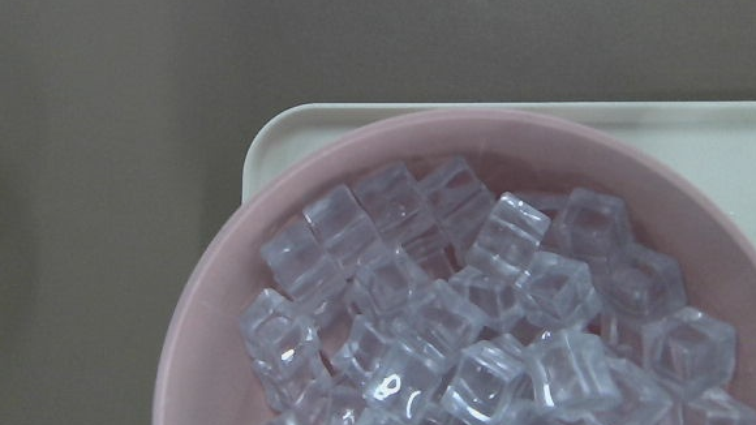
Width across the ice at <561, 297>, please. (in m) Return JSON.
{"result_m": 0.025}
